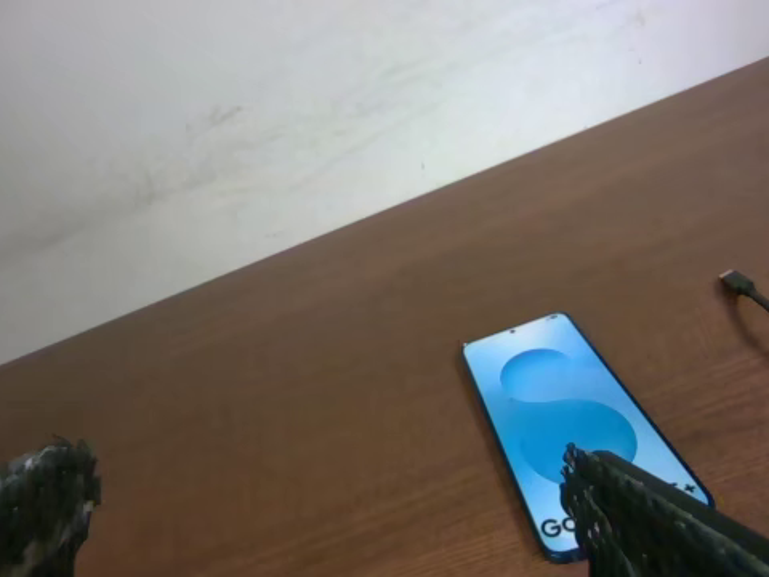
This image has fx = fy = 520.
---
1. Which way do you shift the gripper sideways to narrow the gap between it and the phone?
Right
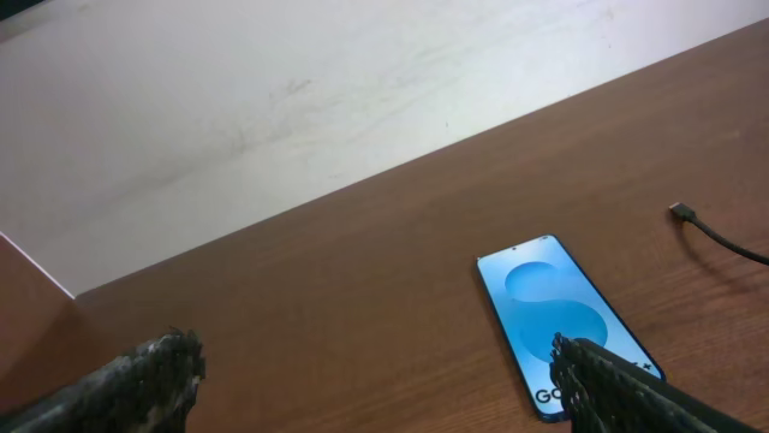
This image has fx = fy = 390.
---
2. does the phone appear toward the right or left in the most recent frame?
Right
